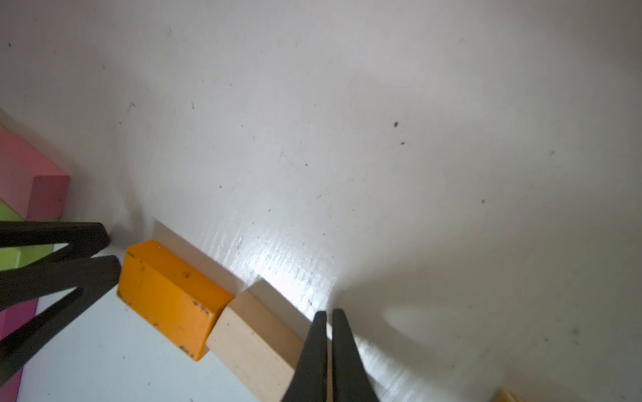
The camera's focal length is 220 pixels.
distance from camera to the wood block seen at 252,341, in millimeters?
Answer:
101
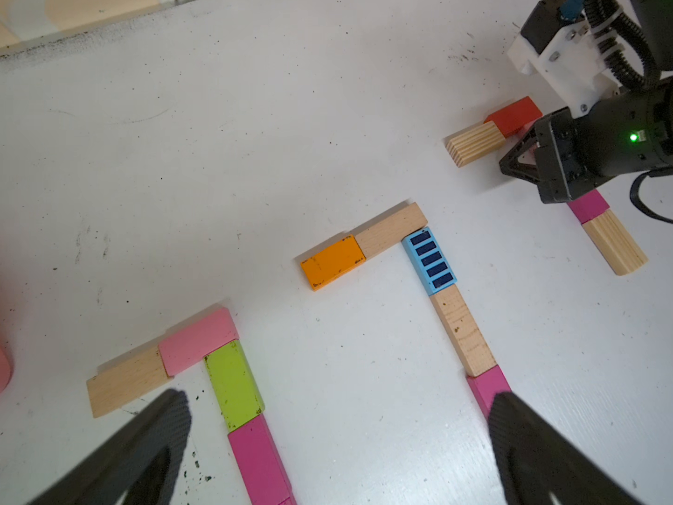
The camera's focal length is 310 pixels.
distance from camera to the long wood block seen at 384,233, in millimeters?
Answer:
309
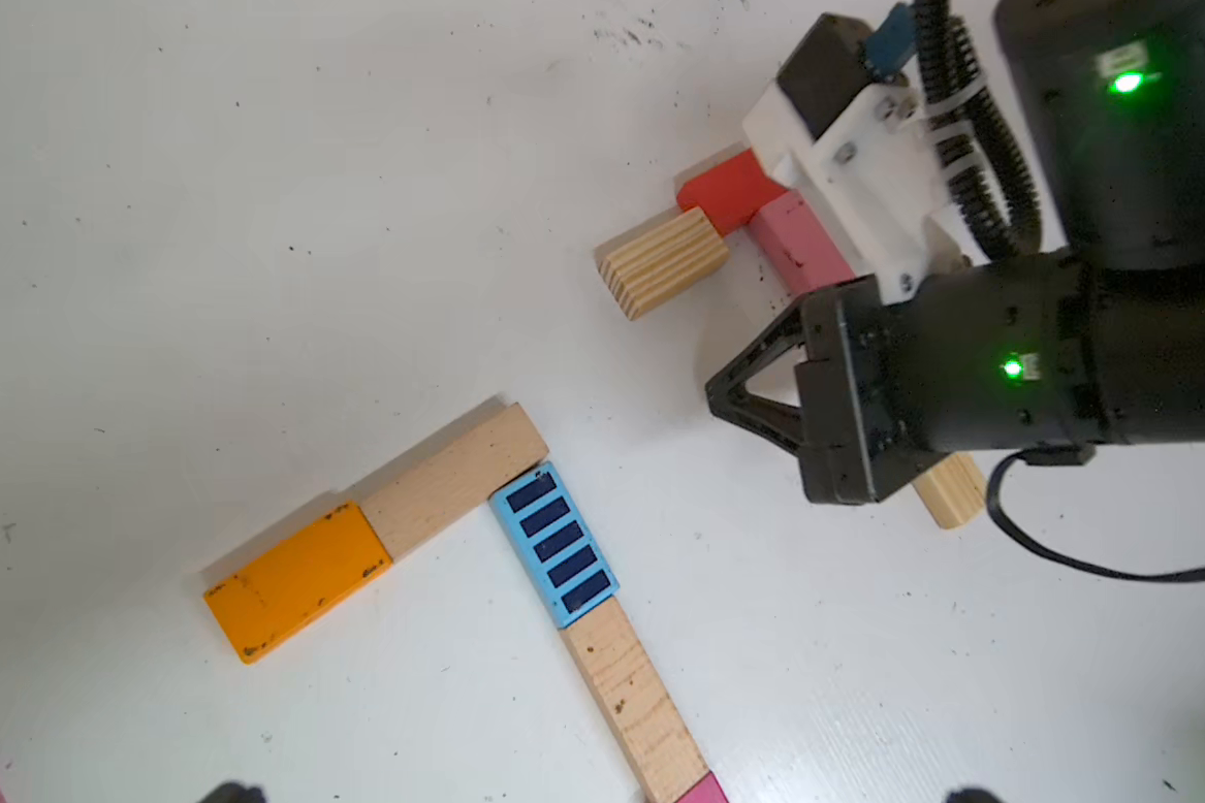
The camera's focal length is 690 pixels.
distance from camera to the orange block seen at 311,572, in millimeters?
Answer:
249
